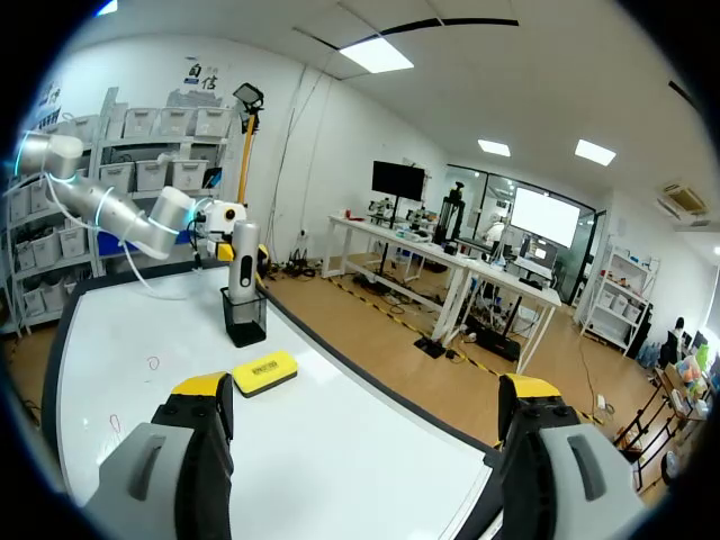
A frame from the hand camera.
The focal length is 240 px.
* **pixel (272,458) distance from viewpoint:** 0.2 meters
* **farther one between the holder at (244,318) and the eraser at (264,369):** the holder
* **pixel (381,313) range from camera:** 2.3 meters
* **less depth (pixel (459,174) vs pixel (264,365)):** pixel (264,365)
